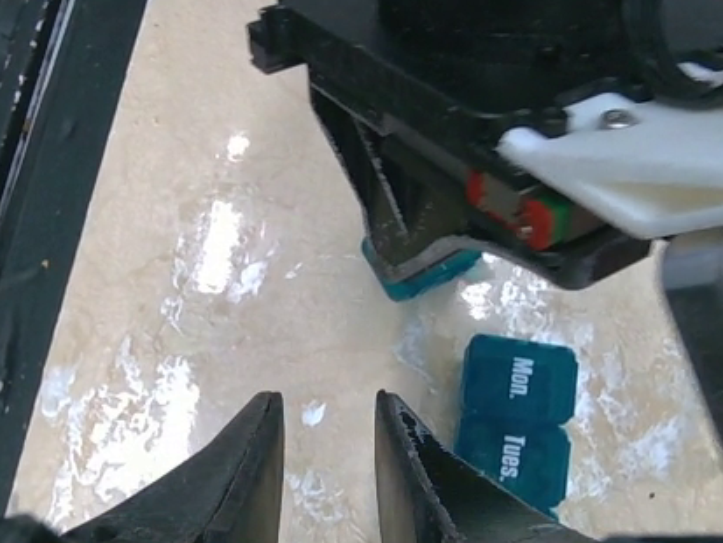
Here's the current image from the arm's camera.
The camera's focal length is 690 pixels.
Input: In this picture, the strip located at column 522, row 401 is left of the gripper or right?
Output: Should be right.
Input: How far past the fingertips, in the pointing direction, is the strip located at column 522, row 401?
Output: That'd be 52 mm.
